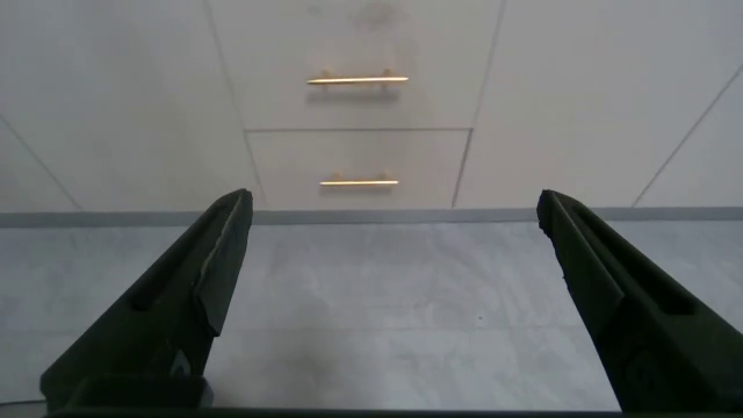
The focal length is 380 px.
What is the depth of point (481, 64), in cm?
55.0
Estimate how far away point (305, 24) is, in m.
0.50
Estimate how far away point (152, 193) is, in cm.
74.4
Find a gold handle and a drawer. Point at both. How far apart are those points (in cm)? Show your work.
Gold handle: at (326, 79), depth ≈ 54.0 cm
Drawer: at (413, 157), depth ≈ 67.8 cm
Difference across the image ≈ 16.7 cm
Depth difference = 67.8 − 54.0 = 13.8 cm
Total distance = √(difference across the image² + depth difference²) = √(16.7² + 13.8²) = 21.7 cm
